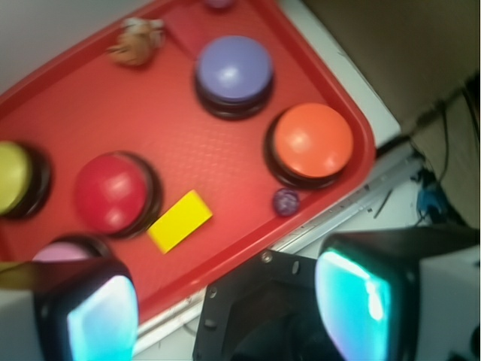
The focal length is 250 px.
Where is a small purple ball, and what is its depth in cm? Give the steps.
Pixel: (286, 201)
Edges: (286, 189), (286, 216)
Size in the image = 216 - 189 = 27 px
Physical size ≈ 2.5 cm
Distance from the camera = focal length · physical size / size in the image = 250 · 2.5 / 27 = 23.1 cm
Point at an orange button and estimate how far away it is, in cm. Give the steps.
Pixel: (313, 135)
Edges: (273, 140), (352, 140)
Size in the image = 352 - 273 = 79 px
Physical size ≈ 7.3 cm
Distance from the camera = focal length · physical size / size in the image = 250 · 7.3 / 79 = 23.1 cm
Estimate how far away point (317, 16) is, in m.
0.287
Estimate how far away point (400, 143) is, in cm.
25.9
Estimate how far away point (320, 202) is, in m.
0.235
